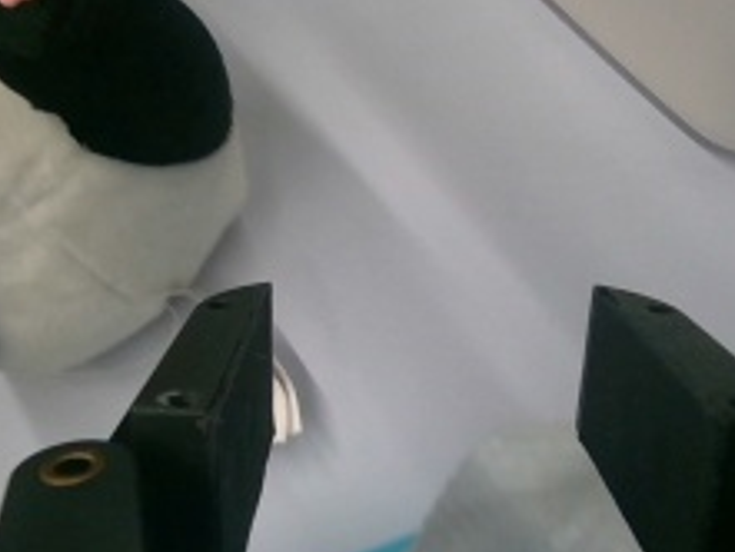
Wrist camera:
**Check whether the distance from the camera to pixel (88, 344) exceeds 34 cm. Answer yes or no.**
No.

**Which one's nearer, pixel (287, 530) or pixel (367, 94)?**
pixel (287, 530)

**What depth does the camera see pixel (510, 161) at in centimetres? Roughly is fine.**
28

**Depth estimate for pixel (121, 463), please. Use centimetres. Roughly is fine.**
7

